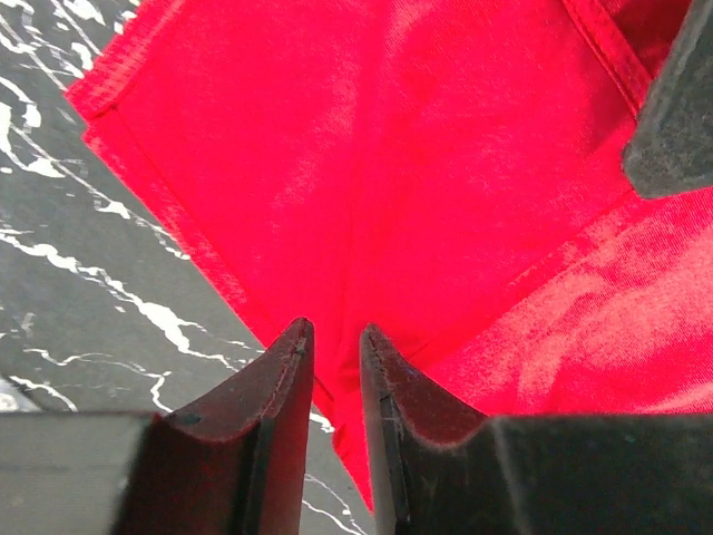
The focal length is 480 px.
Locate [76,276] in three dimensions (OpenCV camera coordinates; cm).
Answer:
(-12.5, 0.4, 20.9)

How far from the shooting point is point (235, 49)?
0.163 metres

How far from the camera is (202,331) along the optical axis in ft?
0.687

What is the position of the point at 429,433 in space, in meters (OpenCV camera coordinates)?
(0.010, 0.023, 0.067)

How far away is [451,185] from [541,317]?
0.060 meters

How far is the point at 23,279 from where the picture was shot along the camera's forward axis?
0.215 m

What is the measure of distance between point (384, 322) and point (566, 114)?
0.317 ft

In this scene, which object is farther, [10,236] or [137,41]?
[10,236]

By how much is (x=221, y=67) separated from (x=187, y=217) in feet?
0.190

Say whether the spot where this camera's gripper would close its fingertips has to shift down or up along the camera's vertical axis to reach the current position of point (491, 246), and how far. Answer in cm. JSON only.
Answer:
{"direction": "up", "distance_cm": 2.6}

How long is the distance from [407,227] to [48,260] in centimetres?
15.9

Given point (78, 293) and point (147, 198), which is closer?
point (147, 198)

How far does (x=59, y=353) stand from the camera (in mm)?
228

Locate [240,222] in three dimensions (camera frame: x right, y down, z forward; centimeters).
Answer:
(-4.5, -1.7, 18.5)

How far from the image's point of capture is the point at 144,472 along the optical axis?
3.5 cm

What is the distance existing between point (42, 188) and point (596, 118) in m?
0.211

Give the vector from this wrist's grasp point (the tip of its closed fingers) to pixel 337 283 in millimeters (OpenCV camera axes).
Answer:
(-1, -13, 39)

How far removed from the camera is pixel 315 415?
0.707 feet

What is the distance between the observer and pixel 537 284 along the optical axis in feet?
0.573

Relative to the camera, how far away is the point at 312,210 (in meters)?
0.179

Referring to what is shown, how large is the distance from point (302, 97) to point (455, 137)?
0.054m

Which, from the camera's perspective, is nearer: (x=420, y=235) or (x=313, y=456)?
(x=420, y=235)

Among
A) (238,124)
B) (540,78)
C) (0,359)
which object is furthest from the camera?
(0,359)

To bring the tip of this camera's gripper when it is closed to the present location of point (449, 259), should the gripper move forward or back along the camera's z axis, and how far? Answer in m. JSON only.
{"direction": "forward", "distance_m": 0.028}

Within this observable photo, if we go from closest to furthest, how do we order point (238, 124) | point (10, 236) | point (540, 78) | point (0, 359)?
point (540, 78), point (238, 124), point (10, 236), point (0, 359)

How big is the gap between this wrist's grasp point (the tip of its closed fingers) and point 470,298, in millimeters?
59

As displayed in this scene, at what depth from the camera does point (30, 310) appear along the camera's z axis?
221 mm
